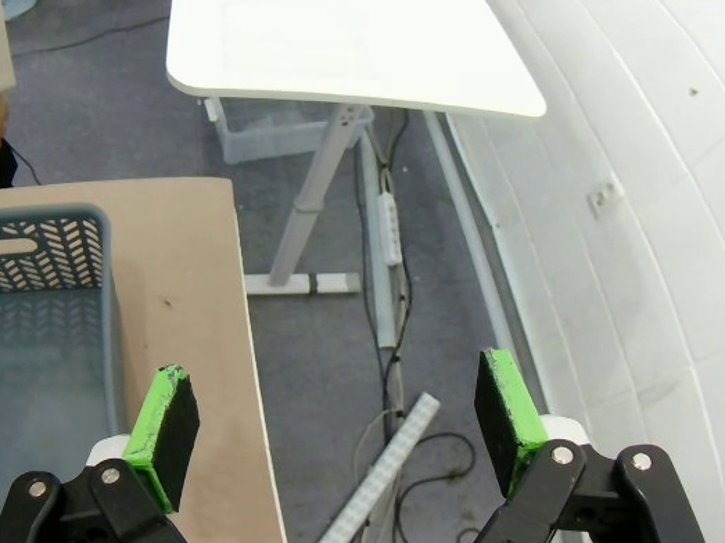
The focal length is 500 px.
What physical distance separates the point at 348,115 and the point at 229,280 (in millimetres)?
469

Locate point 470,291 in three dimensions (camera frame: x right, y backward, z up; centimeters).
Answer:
(36.0, -165.9, -6.7)

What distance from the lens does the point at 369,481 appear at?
1267 mm

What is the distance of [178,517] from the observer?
1.189 ft

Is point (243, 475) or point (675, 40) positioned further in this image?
point (675, 40)

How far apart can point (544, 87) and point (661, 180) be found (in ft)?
1.724

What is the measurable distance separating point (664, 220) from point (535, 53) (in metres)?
0.699

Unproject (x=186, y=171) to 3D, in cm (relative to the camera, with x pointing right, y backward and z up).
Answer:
(-56.8, -154.7, 32.4)

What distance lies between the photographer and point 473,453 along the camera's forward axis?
1408 millimetres

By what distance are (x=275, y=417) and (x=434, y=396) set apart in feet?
1.551

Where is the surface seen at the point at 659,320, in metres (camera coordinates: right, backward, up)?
(0.727, -1.091, -0.123)

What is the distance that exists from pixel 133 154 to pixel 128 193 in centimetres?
119.3

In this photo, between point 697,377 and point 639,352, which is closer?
point 697,377

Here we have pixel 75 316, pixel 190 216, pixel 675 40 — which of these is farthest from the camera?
pixel 675 40

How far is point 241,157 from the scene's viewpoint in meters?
1.594

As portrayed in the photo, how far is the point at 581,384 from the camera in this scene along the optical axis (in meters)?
1.355

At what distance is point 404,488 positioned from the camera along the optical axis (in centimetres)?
130.6

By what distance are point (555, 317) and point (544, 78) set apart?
2.410 feet

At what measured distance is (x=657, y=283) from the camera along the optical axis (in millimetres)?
1094

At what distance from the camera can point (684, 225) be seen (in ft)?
3.317

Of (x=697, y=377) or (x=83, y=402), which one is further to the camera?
(x=697, y=377)

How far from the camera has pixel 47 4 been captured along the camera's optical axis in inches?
66.14

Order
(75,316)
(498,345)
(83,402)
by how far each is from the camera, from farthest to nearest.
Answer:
1. (498,345)
2. (75,316)
3. (83,402)
